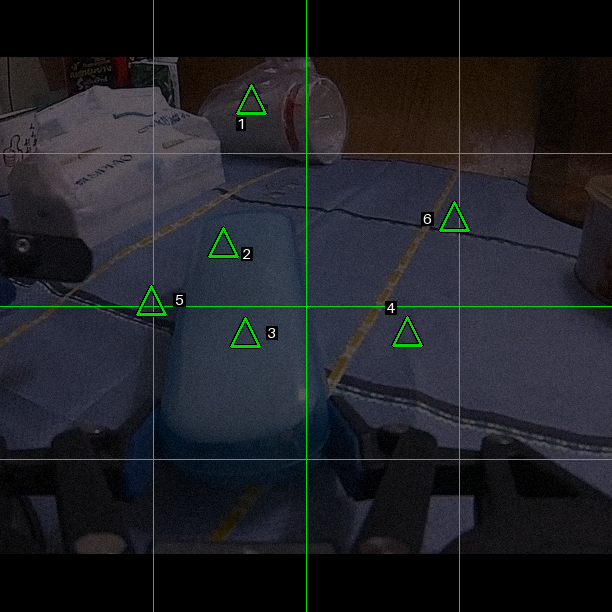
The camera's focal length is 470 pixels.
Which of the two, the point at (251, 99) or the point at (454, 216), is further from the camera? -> point at (251, 99)
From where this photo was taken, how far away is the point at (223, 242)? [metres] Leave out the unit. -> 0.176
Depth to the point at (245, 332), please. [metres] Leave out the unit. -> 0.134
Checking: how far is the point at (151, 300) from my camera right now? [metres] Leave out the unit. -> 0.228
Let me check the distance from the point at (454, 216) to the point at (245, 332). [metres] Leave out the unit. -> 0.229
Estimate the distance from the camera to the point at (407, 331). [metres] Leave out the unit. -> 0.203
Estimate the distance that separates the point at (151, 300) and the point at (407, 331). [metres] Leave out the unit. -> 0.124
